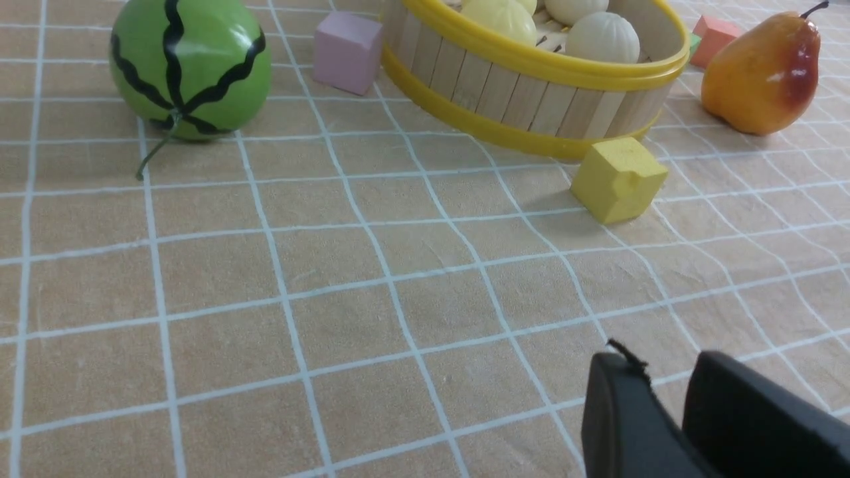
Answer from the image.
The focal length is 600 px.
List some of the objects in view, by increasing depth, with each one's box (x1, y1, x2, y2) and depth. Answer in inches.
1. green toy watermelon: [109, 0, 272, 181], 10.5 in
2. yellow cube: [570, 137, 668, 224], 13.0 in
3. yellow wooden basket: [382, 0, 689, 160], 14.0 in
4. pink cube: [313, 11, 382, 96], 14.1 in
5. white ball: [563, 12, 640, 64], 15.7 in
6. orange toy pear: [701, 1, 829, 135], 17.2 in
7. pink cube: [690, 15, 742, 69], 21.0 in

